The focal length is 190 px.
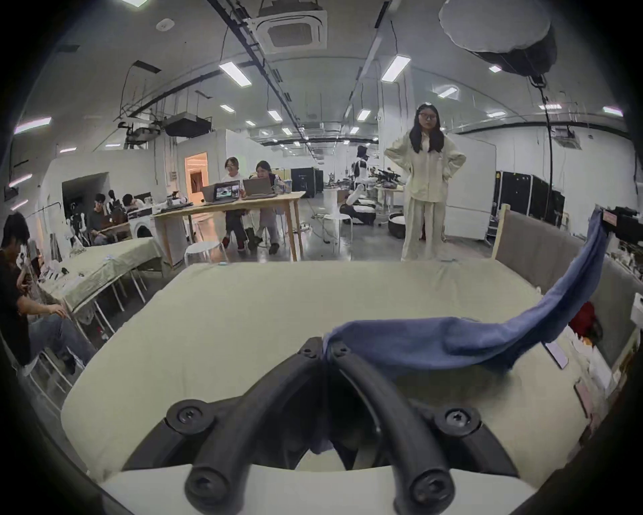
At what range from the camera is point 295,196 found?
5.442 feet

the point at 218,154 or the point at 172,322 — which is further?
the point at 218,154

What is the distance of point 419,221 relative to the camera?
58.69 inches

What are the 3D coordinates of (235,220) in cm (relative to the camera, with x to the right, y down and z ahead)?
(-114.2, -50.0, 233.8)

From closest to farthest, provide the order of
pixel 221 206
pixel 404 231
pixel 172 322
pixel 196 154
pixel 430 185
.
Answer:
pixel 172 322 → pixel 430 185 → pixel 221 206 → pixel 404 231 → pixel 196 154

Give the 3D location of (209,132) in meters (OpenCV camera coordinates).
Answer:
(-3.978, -4.413, 5.005)

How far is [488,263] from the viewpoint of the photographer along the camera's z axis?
88.4cm

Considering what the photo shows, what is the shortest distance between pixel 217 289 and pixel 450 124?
869.5 centimetres

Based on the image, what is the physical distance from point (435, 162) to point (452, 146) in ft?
0.749

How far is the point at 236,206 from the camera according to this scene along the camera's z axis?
1.632 metres

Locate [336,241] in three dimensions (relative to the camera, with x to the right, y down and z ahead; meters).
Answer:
(0.205, -0.235, 2.698)

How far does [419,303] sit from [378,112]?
623.8 centimetres

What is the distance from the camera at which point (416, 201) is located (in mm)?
1414

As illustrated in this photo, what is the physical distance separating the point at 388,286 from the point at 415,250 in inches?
42.21

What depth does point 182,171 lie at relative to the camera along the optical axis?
543.7 cm

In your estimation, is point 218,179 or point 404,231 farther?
point 218,179

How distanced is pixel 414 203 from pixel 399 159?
1.292 feet

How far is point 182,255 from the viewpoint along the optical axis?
2133 mm

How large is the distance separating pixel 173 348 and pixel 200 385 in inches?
7.22

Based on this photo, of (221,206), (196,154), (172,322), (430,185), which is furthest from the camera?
(196,154)

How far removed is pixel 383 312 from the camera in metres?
0.603

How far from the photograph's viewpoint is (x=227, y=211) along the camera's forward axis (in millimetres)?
2279

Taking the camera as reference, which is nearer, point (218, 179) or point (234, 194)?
point (234, 194)
